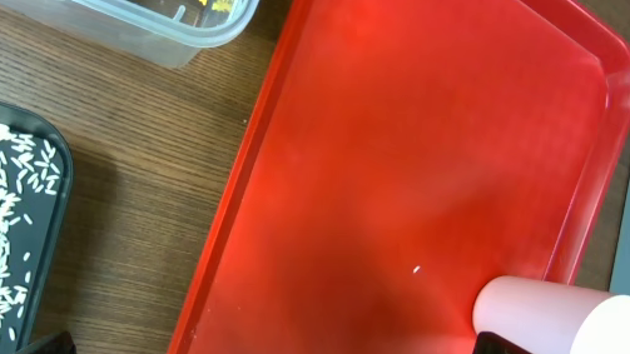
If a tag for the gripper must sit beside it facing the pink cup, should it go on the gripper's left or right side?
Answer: right
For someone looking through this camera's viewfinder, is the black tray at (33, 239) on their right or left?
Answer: left
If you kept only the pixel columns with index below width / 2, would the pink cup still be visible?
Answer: no
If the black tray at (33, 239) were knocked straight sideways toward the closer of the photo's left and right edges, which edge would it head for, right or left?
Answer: left
